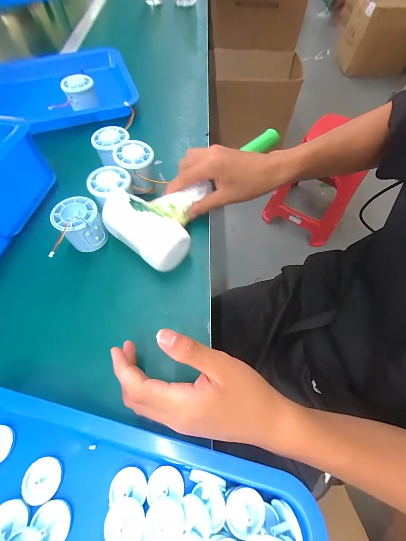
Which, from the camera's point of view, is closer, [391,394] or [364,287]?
[391,394]

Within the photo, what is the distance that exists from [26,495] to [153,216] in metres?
0.28

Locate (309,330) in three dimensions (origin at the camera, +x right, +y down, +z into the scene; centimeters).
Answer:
(17.7, 9.9, 38.0)

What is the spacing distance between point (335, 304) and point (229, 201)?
237 mm

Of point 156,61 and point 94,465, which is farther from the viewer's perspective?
point 156,61

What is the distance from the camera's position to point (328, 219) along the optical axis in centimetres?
111.6

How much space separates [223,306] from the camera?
1.533 feet

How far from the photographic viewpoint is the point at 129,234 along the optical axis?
283mm

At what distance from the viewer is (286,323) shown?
409 mm

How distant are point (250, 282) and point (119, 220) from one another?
1156mm

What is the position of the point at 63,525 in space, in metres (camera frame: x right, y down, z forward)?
(-0.115, 0.210, 0.189)

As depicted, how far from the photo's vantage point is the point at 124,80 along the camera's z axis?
1.694 feet

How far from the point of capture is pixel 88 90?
42.2 cm

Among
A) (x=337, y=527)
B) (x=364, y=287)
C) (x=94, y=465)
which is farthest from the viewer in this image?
(x=337, y=527)

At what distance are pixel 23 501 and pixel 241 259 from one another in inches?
48.01

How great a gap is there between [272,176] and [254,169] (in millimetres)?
26

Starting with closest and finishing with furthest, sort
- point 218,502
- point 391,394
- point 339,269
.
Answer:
1. point 218,502
2. point 391,394
3. point 339,269

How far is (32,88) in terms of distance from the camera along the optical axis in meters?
0.56

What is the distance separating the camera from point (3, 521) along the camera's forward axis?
0.18 metres

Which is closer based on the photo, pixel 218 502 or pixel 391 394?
pixel 218 502

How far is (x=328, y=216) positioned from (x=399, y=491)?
3.592ft

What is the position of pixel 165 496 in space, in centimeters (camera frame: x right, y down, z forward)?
(-3.1, 18.8, 19.1)

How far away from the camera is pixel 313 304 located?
15.49 inches
